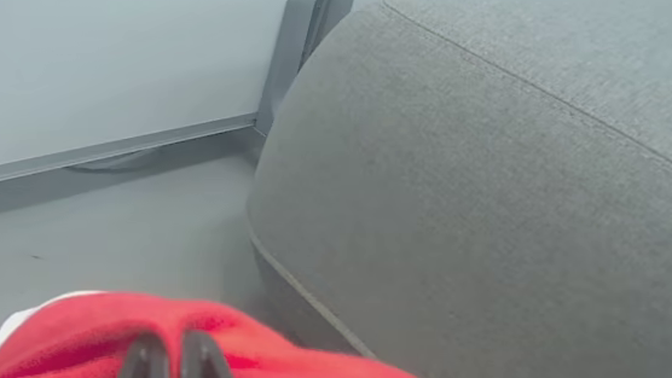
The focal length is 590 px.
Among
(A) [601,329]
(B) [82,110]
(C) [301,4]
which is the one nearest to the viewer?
(A) [601,329]

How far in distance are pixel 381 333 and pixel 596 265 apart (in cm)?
15.9

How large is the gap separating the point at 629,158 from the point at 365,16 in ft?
0.682

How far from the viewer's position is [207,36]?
0.709m

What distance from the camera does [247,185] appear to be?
2.739 ft

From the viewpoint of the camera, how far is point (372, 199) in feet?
1.460

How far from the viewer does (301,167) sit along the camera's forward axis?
1.610 ft

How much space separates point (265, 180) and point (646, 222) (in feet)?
0.943

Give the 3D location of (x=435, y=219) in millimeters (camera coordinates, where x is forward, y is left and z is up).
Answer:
(414, -63, -21)

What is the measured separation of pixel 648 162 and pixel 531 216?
0.197ft

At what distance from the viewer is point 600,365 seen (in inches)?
13.99

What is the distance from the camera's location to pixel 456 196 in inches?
15.84

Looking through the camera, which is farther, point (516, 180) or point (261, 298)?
point (261, 298)

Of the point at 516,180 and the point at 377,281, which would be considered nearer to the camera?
the point at 516,180

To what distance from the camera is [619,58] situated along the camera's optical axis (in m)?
0.409

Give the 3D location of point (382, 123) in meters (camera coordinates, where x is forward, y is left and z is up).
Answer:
(0.436, -0.029, 0.042)

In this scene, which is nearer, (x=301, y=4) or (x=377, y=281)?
(x=377, y=281)

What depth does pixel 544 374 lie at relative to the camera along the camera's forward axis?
0.376 m

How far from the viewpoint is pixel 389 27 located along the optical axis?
458 mm

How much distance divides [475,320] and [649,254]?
103 millimetres

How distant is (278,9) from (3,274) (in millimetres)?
455

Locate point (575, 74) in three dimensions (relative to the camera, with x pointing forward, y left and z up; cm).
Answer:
(39.8, -13.4, 6.3)

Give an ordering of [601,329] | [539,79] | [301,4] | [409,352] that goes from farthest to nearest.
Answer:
1. [301,4]
2. [409,352]
3. [539,79]
4. [601,329]
